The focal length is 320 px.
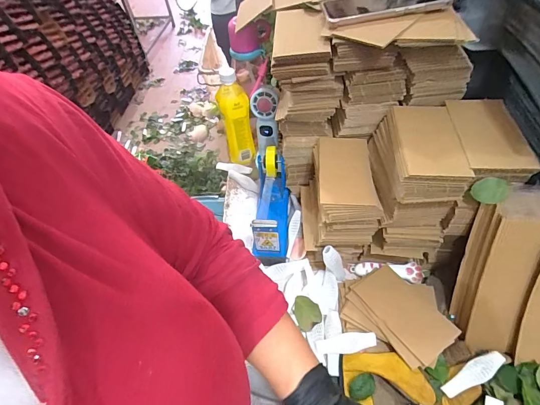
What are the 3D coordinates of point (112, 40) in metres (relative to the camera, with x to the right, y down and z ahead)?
(-1.154, -1.186, 2.339)

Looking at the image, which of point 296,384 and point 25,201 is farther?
point 296,384

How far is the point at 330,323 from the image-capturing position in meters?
0.500

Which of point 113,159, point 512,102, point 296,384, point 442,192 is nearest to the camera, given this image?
point 113,159

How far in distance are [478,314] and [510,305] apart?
42mm

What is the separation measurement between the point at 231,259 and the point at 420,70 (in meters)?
0.374

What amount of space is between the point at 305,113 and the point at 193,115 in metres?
2.289

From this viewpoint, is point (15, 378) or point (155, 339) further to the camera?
point (155, 339)

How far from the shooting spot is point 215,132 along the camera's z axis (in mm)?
2309

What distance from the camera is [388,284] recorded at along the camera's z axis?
1.726 feet

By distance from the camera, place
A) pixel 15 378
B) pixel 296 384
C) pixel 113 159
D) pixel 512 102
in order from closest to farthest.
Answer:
pixel 15 378 < pixel 113 159 < pixel 296 384 < pixel 512 102

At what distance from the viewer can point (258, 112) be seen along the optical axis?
659 millimetres

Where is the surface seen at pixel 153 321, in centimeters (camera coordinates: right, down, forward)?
(-6.8, 6.9, 18.7)

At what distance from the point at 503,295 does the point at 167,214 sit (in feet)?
1.484

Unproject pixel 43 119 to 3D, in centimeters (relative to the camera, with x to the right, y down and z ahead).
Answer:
(-13.4, -4.9, 18.9)

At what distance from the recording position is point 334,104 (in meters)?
0.514

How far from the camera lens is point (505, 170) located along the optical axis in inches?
15.49

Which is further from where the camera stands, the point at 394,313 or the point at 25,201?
the point at 394,313

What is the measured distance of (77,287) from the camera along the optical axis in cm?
16.2

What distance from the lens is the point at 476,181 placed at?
1.348 feet

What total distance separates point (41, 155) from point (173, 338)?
12.9 cm

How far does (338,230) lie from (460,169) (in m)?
0.183

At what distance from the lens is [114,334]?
0.166m
